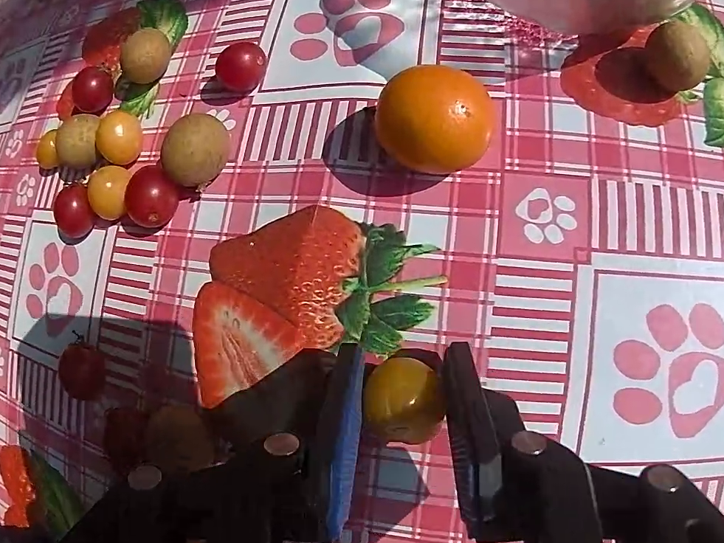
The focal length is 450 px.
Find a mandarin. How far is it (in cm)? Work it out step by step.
Pixel: (435, 113)
Edge pixels: (375, 109), (494, 129)
Span in pixels = sqrt((494 - 375)**2 + (129 - 109)**2) = 121 px
Real span ~ 3.6 cm
Depth = focal length * real span / span in pixels = 450 * 3.6 / 121 = 13.4 cm
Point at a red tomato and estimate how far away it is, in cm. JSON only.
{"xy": [242, 60], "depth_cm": 15.8}
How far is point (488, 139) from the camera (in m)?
0.132
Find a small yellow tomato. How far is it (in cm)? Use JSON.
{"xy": [107, 184], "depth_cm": 15.4}
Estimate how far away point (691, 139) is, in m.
0.140
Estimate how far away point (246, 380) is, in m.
0.143
